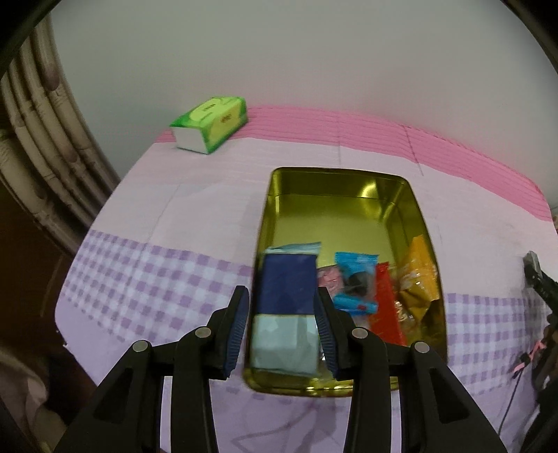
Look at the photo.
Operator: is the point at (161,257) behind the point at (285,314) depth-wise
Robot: yes
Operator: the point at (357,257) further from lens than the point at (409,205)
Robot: no
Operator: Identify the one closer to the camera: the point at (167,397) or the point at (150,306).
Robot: the point at (167,397)
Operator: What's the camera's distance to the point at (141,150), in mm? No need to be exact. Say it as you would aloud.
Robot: six hundred thirty-two millimetres
